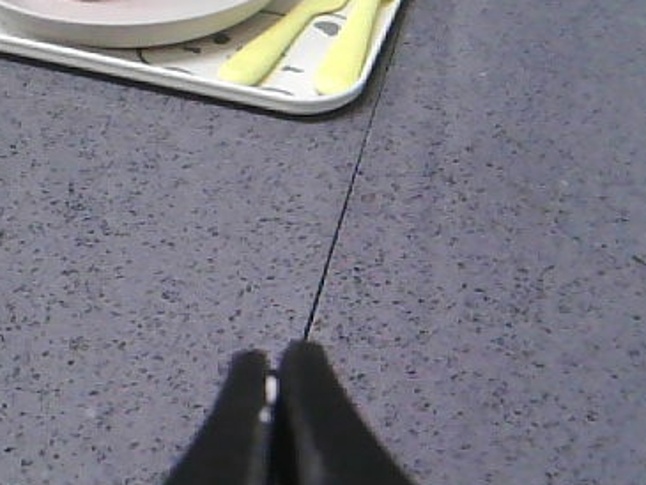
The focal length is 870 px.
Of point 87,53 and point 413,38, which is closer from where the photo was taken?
point 87,53

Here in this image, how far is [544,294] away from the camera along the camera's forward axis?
1.170 feet

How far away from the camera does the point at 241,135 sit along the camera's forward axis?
1.376 ft

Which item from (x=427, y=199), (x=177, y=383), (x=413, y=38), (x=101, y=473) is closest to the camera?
(x=101, y=473)

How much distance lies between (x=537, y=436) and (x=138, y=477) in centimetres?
13.4

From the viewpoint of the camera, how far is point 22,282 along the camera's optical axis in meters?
0.338

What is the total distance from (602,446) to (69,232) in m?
0.219

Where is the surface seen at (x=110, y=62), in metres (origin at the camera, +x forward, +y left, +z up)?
(0.431, 0.108, 0.091)

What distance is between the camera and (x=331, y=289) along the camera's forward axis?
349mm

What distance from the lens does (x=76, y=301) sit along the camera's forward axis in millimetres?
333

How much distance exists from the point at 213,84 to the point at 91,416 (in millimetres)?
188

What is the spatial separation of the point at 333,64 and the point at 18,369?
22.9 cm

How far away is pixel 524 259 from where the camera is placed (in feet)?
1.218

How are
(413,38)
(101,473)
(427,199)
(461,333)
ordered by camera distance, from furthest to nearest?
1. (413,38)
2. (427,199)
3. (461,333)
4. (101,473)

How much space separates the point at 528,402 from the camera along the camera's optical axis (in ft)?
1.042

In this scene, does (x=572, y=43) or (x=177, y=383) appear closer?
(x=177, y=383)

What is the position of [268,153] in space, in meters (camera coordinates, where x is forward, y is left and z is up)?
(0.410, 0.026, 0.042)

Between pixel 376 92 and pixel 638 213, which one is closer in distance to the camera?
pixel 638 213

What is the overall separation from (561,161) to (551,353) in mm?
122

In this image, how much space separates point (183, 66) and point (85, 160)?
8.8cm

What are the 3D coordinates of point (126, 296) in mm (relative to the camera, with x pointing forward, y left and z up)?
(337, 76, -21)

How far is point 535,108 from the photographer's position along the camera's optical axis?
454mm

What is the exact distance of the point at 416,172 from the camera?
0.407m
